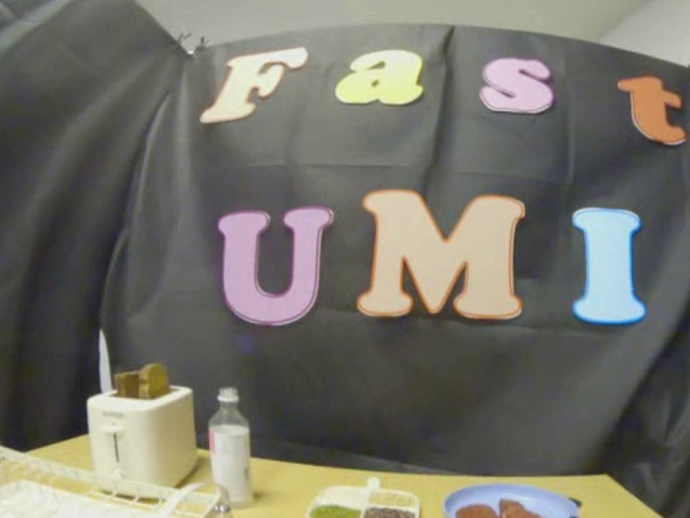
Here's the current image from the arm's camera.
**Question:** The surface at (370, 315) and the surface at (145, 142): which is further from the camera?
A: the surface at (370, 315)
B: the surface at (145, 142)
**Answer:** B

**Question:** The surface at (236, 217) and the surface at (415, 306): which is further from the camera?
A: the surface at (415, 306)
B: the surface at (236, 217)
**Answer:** B

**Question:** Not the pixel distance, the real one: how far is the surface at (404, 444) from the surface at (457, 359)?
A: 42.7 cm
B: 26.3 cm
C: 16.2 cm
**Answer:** B

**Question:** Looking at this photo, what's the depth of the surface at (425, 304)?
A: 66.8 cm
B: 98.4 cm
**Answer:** B

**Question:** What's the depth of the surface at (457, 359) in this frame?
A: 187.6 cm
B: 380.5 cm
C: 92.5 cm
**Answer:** C

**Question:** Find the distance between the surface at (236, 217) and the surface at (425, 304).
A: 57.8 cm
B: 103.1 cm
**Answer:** A

